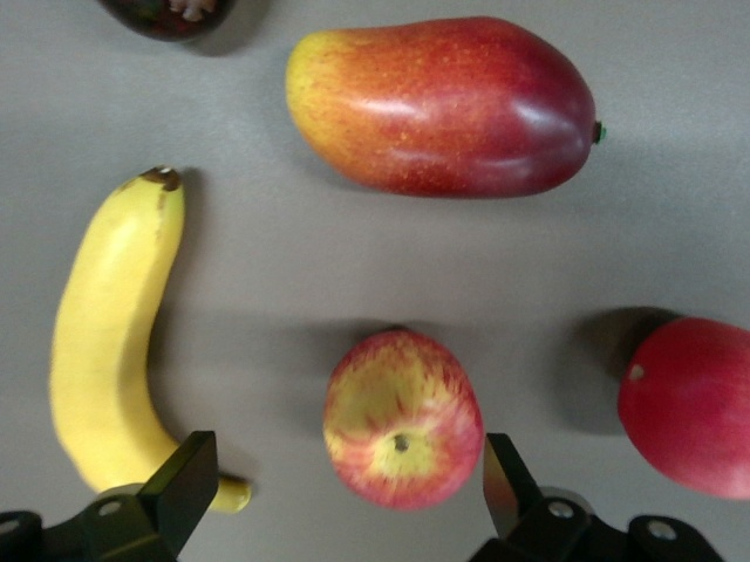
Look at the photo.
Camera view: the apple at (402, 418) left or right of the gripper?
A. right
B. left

A

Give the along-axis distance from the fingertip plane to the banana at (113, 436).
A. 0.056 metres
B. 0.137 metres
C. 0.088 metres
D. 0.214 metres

A

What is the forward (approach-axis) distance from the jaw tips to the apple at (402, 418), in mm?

18 millimetres

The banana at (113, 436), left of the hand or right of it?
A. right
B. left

B

